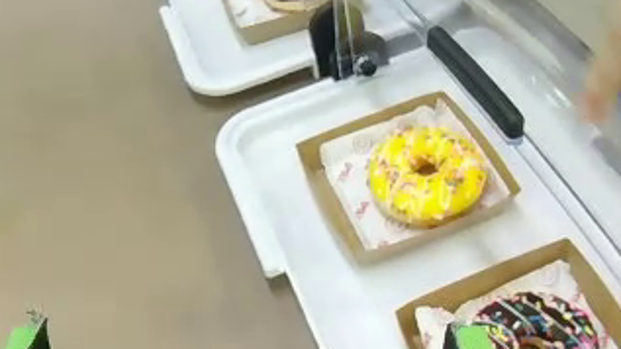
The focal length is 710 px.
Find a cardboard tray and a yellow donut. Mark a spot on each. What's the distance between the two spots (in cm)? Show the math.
Cardboard tray: at (369, 255), depth ≈ 52.7 cm
Yellow donut: at (429, 173), depth ≈ 56.9 cm
Difference across the image ≈ 8.6 cm
Depth difference = 56.9 - 52.7 = 4.2 cm
Straight-line distance = √(difference across the image² + depth difference²) = √(8.6² + 4.2²) = 9.6 cm
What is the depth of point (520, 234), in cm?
51.3
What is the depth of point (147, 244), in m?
0.609
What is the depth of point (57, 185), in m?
0.688
